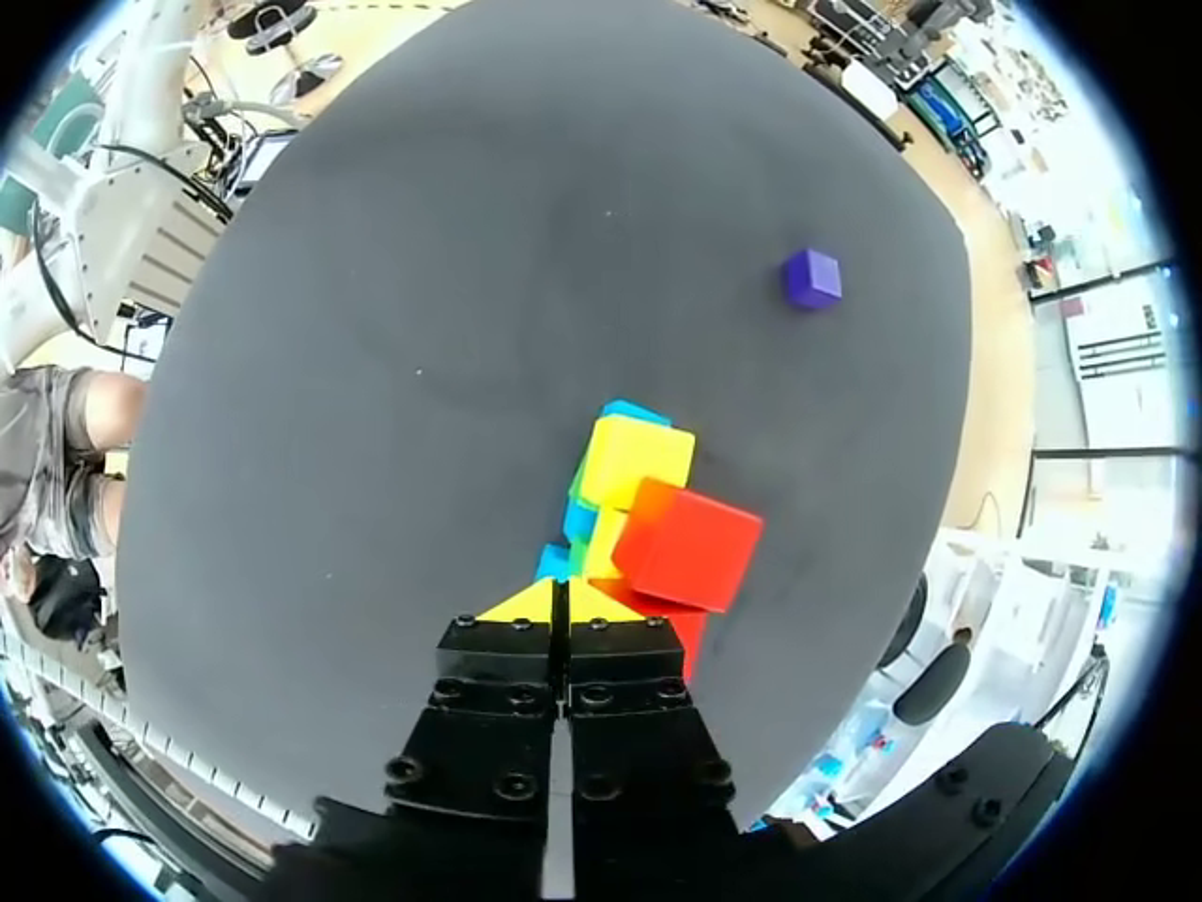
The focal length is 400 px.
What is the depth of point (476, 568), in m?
0.204
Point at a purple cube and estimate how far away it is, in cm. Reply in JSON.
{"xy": [812, 273], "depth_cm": 21.1}
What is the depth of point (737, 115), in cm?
23.6
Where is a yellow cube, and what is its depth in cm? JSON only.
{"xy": [631, 451], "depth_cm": 12.7}
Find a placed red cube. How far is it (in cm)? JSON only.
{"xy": [686, 621], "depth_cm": 9.8}
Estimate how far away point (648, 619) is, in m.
0.090
